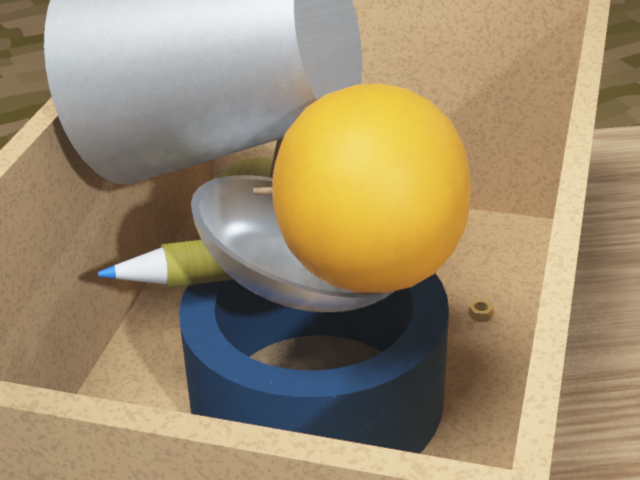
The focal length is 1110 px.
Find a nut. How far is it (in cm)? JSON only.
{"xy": [481, 310], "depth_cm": 49.6}
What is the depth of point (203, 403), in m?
0.41
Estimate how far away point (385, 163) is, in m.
0.34
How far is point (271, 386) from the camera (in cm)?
38.9
